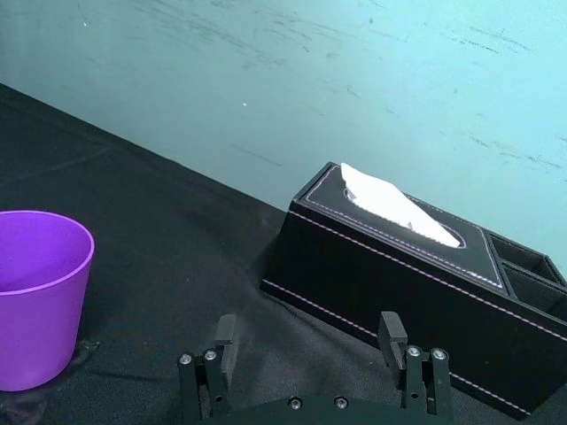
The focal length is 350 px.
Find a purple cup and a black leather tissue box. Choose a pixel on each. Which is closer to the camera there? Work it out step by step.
Purple cup: at (46, 248), depth ≈ 19.9 cm
Black leather tissue box: at (485, 300), depth ≈ 24.6 cm
Compare the depths: 19.9 < 24.6
Answer: purple cup
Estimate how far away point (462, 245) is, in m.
0.295
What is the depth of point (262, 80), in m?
0.651
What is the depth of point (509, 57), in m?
0.513
